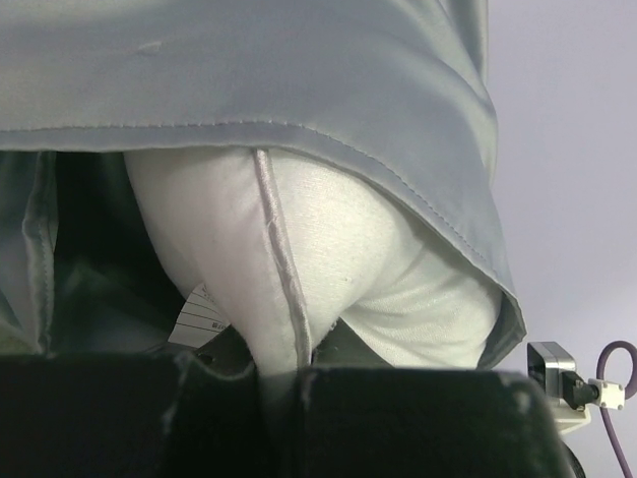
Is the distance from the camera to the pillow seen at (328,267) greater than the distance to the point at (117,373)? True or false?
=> True.
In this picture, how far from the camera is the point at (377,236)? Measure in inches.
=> Approximately 3.6 inches.
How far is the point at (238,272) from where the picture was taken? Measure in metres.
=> Approximately 0.079 metres.
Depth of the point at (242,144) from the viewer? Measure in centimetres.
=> Approximately 8.2 centimetres.
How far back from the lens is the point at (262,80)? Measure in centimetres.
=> Approximately 9.1 centimetres.
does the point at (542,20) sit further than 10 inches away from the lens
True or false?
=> True.
